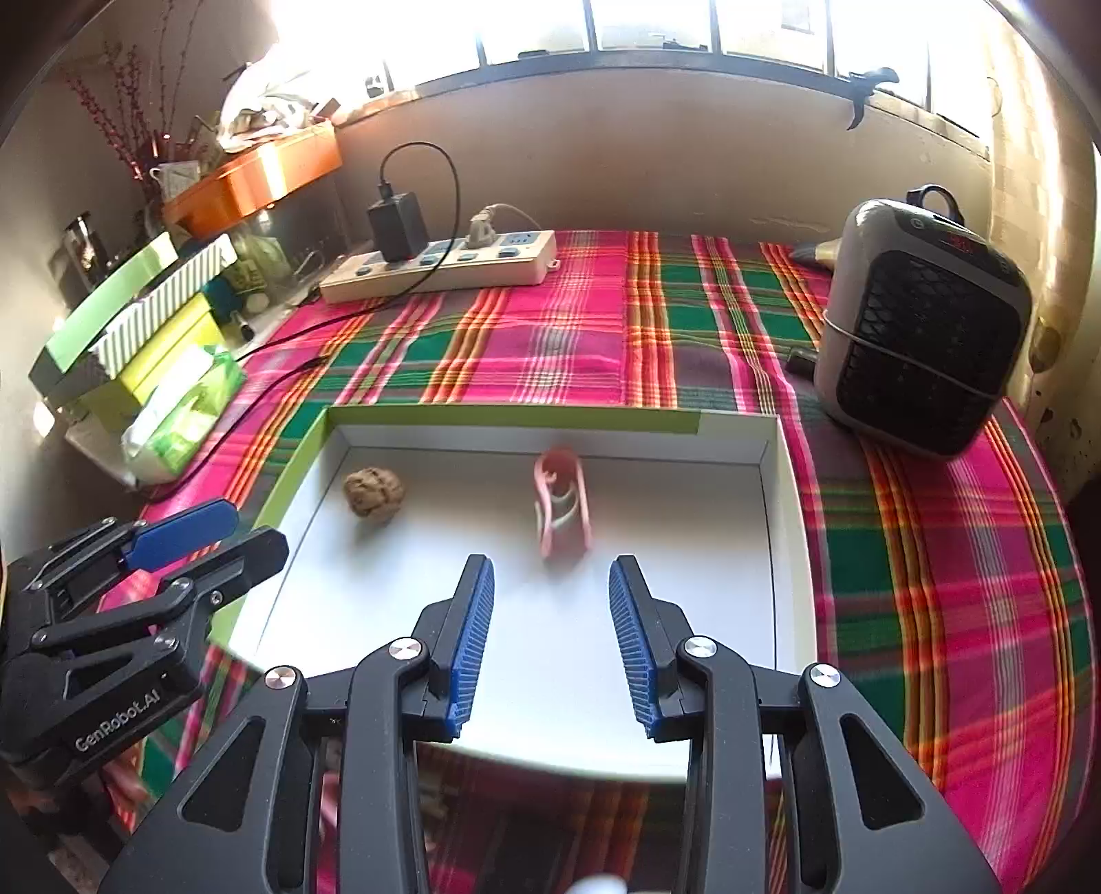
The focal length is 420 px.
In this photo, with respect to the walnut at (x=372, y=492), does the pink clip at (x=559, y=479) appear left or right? Right.
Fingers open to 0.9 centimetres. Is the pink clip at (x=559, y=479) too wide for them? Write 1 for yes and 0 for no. 1
